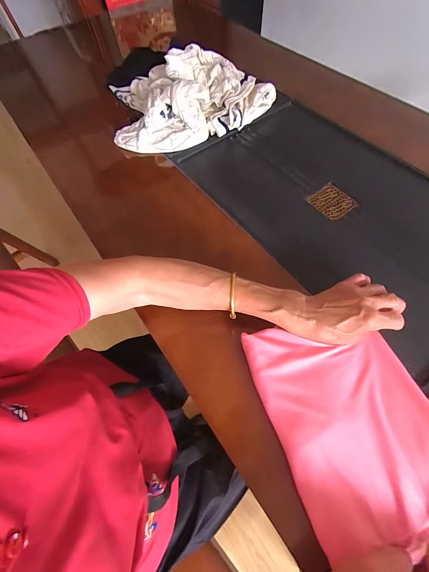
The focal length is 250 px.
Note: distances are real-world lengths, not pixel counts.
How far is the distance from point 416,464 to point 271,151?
585 mm

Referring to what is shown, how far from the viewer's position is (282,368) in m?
0.309

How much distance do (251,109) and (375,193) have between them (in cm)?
33.3

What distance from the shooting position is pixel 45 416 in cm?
23.1

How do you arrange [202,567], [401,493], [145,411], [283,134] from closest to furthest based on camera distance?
[401,493] → [145,411] → [202,567] → [283,134]

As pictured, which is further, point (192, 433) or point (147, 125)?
point (147, 125)

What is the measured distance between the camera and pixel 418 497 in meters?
0.245

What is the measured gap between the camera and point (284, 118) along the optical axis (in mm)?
605

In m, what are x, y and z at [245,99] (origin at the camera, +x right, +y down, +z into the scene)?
(0.071, -0.429, 0.569)

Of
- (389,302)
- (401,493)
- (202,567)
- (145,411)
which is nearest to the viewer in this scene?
(401,493)

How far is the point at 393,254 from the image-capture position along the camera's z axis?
415 millimetres

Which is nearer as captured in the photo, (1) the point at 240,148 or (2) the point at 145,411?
(2) the point at 145,411

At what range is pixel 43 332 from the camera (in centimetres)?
23.1

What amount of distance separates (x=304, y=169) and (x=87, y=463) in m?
0.591

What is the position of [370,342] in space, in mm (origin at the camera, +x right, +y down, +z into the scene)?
(201, 72, 326)

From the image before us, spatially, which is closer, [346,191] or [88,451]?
[88,451]

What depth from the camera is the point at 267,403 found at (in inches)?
11.65

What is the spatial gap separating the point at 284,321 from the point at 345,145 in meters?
0.432

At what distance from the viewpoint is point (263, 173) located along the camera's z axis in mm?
549

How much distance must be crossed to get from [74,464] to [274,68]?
105.7 centimetres

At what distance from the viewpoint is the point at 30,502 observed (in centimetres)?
20.2

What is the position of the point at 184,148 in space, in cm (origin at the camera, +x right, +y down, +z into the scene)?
(-6.8, -31.2, 56.4)

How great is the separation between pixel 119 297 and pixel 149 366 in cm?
27.1
